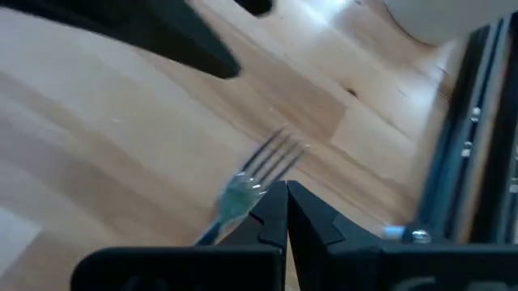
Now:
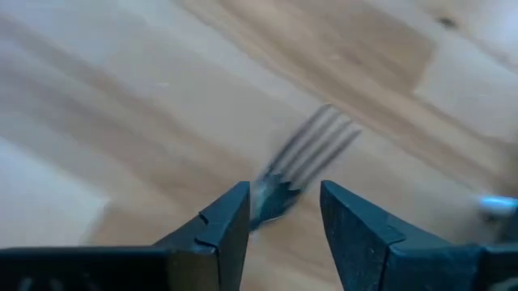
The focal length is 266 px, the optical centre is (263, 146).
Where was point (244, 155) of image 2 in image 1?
[189, 188]
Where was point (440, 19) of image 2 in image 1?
[347, 90]
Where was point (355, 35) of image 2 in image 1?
[286, 94]
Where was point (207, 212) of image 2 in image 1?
on the gripper
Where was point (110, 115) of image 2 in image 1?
[57, 144]
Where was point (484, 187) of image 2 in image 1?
[385, 219]
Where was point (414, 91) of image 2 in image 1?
[331, 141]
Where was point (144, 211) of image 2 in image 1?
[81, 241]
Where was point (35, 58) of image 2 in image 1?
out of view
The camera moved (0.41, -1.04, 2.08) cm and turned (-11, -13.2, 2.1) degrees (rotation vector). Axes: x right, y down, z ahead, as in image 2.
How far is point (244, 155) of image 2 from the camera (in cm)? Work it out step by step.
Match in image 1: (189, 188)
Lens distortion: small
Without the rotation = (189, 188) rotated by (11, 13.2, -2.1) degrees = (253, 137)
Shift in y = 137 - 155 = -18 px
Pixels from centre = 137 - 146 = -9 px
Depth = (focal length * move down - pixels from centre * move ahead) / shift = (266 * (-1.04) - (-9) * 2.08) / (-18) = (-276.64 - (-18.72)) / (-18) = -257.92 / (-18) = 14.3 cm
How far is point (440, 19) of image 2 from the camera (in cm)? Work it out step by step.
Match in image 1: (347, 90)
Lens distortion: small
Without the rotation = (347, 90) rotated by (11, 13.2, -2.1) degrees = (426, 19)
Shift in x = 426 - 440 = -14 px
Pixels from centre = 426 - 263 = 163 px
Depth = (focal length * move right - pixels from centre * move ahead) / shift = (266 * 0.41 - 163 * 2.08) / (-14) = (109.06 - 339.04) / (-14) = -229.98 / (-14) = 16.4 cm
